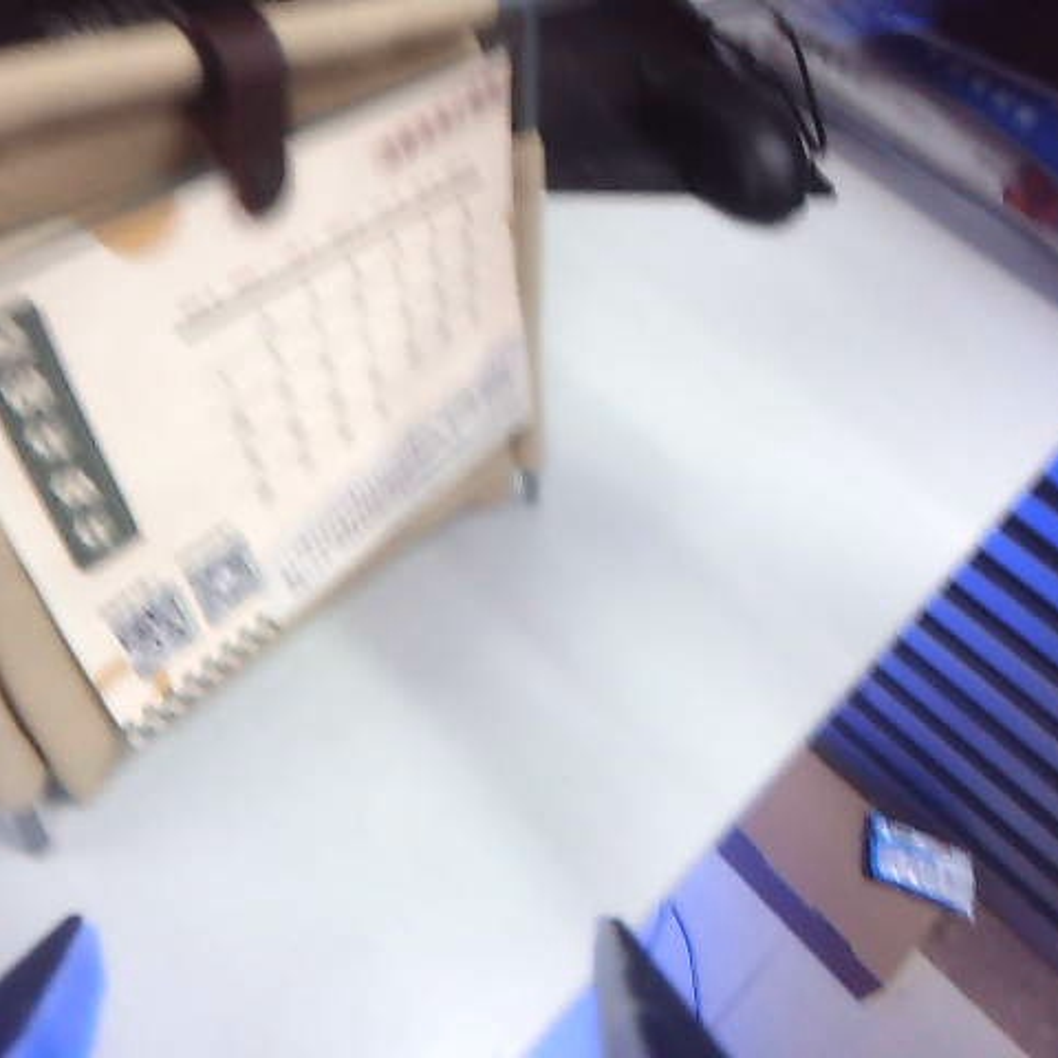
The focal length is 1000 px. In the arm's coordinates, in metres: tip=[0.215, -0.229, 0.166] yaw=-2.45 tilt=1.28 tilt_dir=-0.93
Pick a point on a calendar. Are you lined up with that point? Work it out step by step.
Calendar: pixel (214, 397)
Going straight down, the gripper lands: below the picture
Error right in the picture ≈ -0.034 m
Error up in the picture ≈ 0.138 m
Picture right, in the arm's axes = (cos(yaw), sin(yaw)) = (cos(-2.45), sin(-2.45)) = (-0.770, -0.638)
Picture up, in the arm's axes = (-sin(yaw), cos(yaw)) = (0.638, -0.770)
Move = error right * picture right + error up * picture up = -0.034 * (-0.770, -0.638) + 0.138 * (0.638, -0.770) = (0.114, -0.085) m
Goal = tip + move = (0.215, -0.229) + (0.114, -0.085) = (0.329, -0.314) m
Distance to move = sqrt(0.114^2 + (-0.085)^2) = 0.142 m
Lined up (within 0.02 m)? 0.142 >= 0.02, so no
